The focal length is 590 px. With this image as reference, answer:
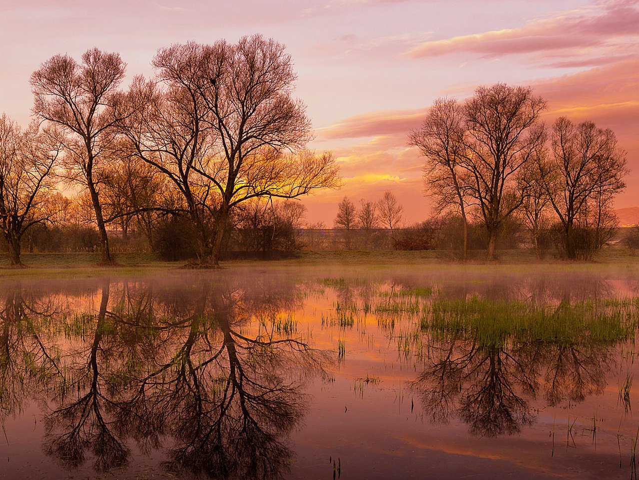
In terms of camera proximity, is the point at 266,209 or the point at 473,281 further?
the point at 266,209

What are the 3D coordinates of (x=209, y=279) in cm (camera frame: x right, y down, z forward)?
(-587, 207, 3128)

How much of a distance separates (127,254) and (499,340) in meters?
43.5

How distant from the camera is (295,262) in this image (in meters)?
51.0

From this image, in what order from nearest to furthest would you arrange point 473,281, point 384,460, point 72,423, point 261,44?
point 384,460 → point 72,423 → point 473,281 → point 261,44

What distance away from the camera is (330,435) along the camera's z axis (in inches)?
266

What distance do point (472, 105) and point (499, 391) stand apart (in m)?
44.0

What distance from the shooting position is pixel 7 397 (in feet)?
27.5

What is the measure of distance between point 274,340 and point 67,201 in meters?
55.8

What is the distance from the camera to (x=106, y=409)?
25.3ft

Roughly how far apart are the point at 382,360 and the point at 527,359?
258cm

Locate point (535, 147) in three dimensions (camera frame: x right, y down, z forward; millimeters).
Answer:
(18175, -7824, 49667)

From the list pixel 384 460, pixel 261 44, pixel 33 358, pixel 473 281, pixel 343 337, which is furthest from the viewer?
pixel 261 44

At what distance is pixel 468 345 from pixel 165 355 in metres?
5.98

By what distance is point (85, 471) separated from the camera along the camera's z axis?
18.7 ft

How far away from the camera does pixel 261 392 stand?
28.0ft

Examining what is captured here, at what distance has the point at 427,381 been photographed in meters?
9.19

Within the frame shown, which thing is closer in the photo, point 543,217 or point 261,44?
point 261,44

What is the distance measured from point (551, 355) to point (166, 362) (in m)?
7.00

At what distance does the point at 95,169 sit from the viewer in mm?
45848

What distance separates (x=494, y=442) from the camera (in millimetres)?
6490

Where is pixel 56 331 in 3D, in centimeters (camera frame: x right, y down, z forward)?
(-621, 216, 1389)

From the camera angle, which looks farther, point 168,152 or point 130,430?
point 168,152
